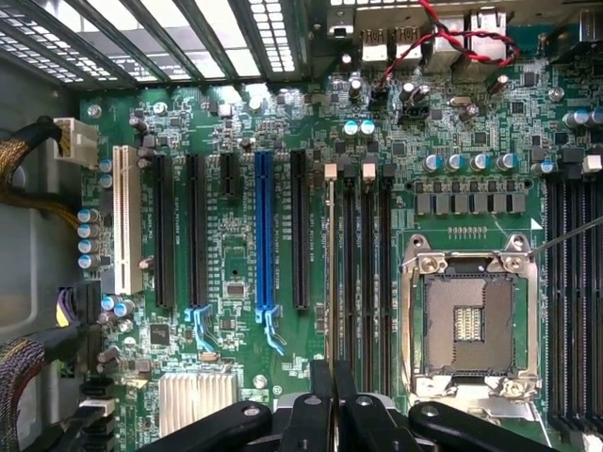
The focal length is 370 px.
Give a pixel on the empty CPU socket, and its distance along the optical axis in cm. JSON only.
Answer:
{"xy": [469, 320], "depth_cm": 21.1}

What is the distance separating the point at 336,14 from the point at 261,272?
141 mm

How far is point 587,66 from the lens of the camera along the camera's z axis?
0.676ft

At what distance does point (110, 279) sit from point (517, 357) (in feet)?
0.80

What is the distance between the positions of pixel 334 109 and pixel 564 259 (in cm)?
15.6

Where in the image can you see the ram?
[331,254]

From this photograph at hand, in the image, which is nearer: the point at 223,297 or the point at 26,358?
the point at 26,358

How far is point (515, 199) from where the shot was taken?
204mm

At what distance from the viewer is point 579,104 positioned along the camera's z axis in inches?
8.12

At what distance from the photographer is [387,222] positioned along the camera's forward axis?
213 mm

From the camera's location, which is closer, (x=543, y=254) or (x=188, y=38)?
(x=188, y=38)

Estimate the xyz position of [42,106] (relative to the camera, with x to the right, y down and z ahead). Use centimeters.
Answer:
(-14.6, -7.0, 20.8)

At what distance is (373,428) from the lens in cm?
8.4

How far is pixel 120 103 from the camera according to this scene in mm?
226

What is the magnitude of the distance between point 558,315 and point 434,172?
106mm

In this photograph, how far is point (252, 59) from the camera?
0.633 ft

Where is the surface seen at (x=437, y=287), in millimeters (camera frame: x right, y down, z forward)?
(78, 33, 212)

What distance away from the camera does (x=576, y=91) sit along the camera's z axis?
0.21m
